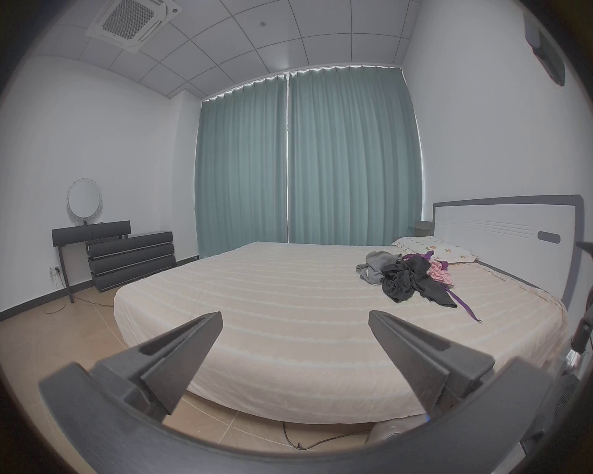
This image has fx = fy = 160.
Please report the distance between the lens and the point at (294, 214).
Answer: 2.03 m
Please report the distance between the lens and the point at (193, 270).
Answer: 0.83 m
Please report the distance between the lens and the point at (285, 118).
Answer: 1.85 m
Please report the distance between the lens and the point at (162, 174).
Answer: 1.89 m
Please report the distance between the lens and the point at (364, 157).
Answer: 1.71 m
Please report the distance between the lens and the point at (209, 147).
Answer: 2.19 m
